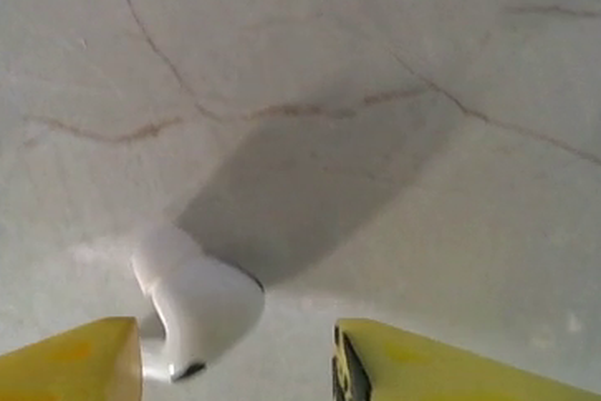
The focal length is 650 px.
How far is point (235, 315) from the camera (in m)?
0.106
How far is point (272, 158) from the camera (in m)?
0.105
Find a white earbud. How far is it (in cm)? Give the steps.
Location: (206, 302)
Edge pixels: (153, 304), (262, 294)
Size in the image = √((262 - 153)² + (304 - 294)²) = 109 px
True size ≈ 1.9 cm
Depth = focal length × true size / size in the image = 650 × 1.9 / 109 = 11.3 cm
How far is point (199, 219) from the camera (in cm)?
11.1
